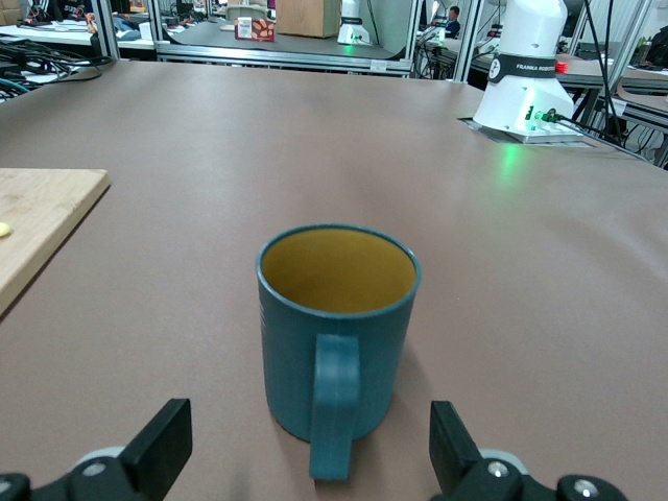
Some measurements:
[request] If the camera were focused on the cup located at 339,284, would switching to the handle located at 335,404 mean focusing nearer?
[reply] yes
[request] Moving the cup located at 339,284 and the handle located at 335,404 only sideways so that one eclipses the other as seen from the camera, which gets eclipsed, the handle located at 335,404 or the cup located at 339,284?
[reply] the cup
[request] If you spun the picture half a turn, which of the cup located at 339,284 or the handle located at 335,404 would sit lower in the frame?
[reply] the cup
